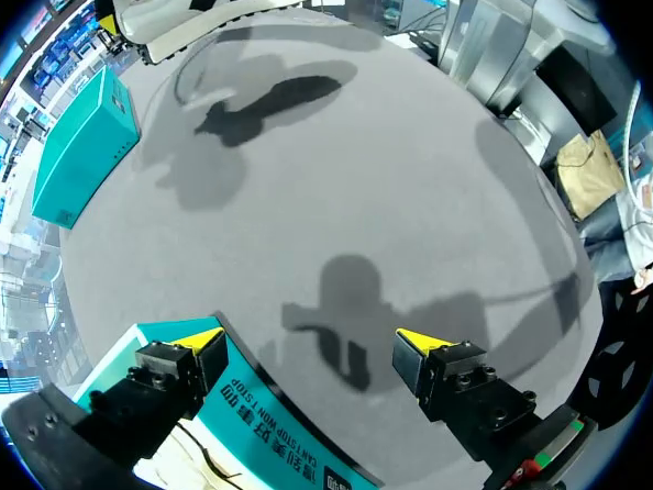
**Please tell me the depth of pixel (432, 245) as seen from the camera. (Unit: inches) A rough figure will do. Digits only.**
11

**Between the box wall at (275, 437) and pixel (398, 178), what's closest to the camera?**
box wall at (275, 437)

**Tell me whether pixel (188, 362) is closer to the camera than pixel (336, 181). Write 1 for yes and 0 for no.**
1

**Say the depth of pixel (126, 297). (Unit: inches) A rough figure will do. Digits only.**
11

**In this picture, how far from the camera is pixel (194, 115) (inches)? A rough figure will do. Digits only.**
13

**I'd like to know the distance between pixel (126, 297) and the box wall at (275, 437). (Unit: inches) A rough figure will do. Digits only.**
12

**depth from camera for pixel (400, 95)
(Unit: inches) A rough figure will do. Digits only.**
13

